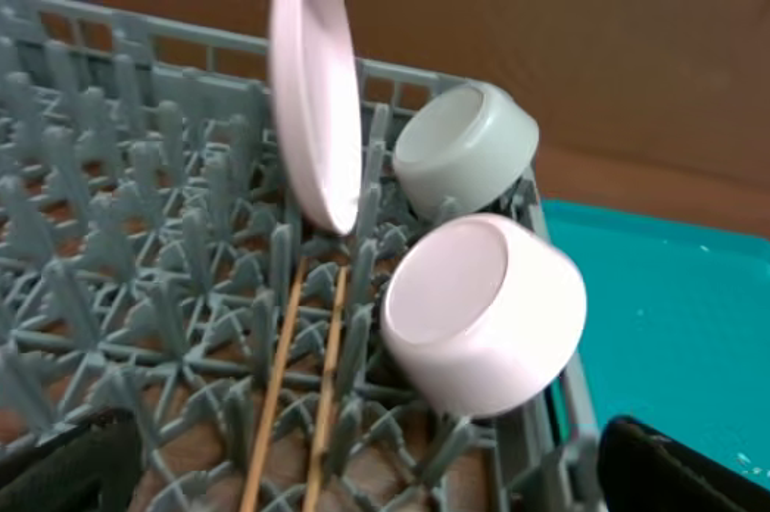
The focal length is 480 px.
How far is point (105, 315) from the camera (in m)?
0.309
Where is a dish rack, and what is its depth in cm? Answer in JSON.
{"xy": [108, 237], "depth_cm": 30.4}
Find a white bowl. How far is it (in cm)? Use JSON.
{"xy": [483, 308], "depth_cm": 23.1}
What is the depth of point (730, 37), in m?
0.469
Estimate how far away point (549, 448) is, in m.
0.242
